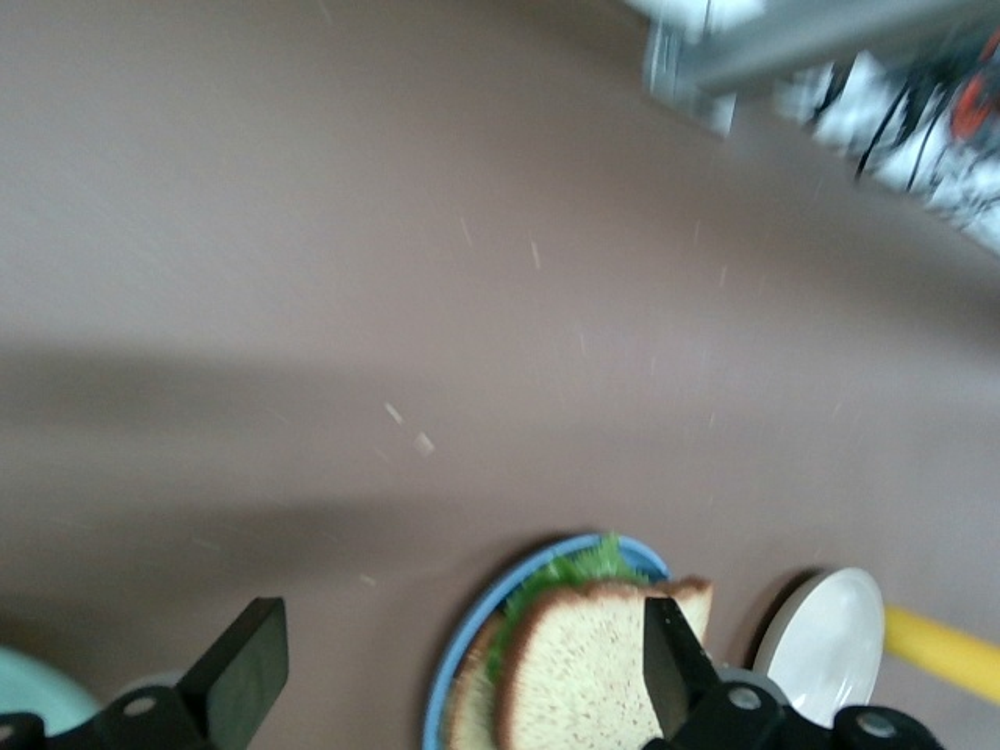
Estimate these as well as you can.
Prompt: How far do the arm's fingertips sit from the bread slice near <571, 691>? Measure in cm. Answer in a sentence.
Response: Distance from the claw tips to the bread slice near <571, 691> is estimated at 18.5 centimetres.

Prompt: The blue plate near <636, 553> — how far ahead of the fingertips along the approach axis? Measure in cm. Answer in a sentence.
Response: The along-axis distance from the fingertips to the blue plate near <636, 553> works out to 19.8 centimetres.

Prompt: Find the left/right offset of the blue plate near <636, 553> relative to the tips of the gripper. Measure in cm. Answer in a sentence.
Response: For the fingers to line up with the blue plate near <636, 553>, the hand should shift 9.0 centimetres to the right.

